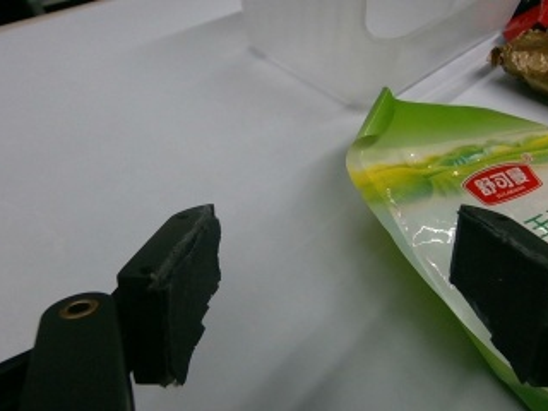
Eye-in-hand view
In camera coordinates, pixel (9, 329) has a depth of 15.7cm.
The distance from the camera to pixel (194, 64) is 28.9cm.
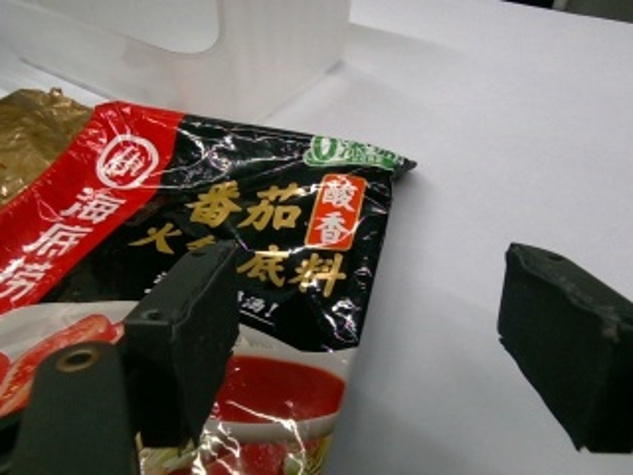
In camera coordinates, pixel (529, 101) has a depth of 24.3cm.
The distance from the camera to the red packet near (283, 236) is 14.8cm.
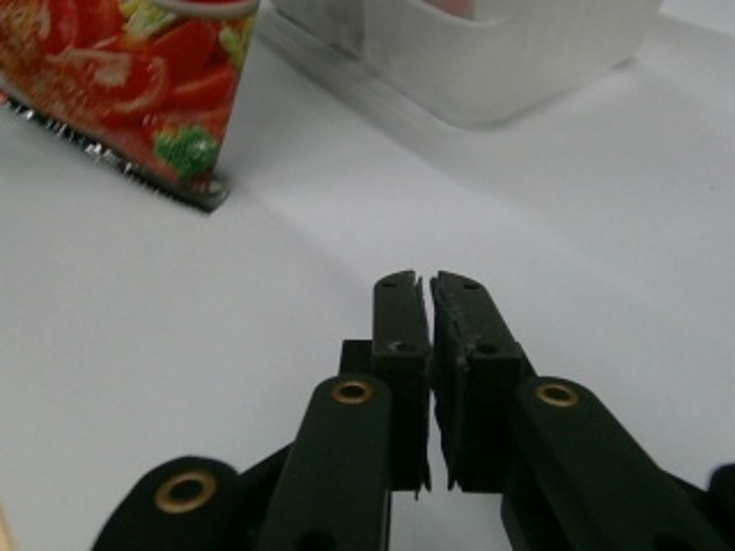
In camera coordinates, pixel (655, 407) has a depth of 13.9cm.
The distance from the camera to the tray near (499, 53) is 20.2cm.
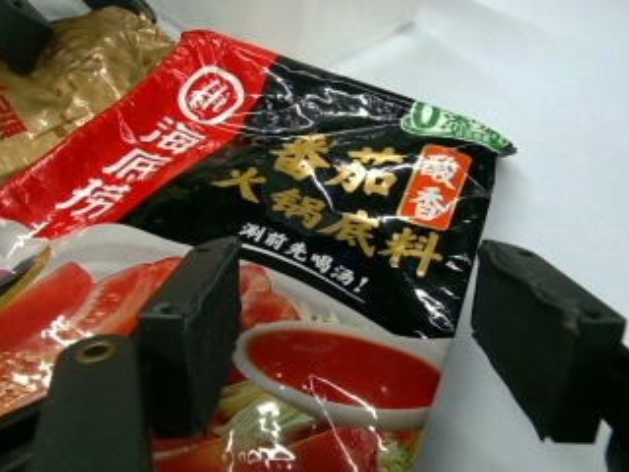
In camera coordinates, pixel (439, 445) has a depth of 11.9cm.
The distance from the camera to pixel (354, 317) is 11.1cm.
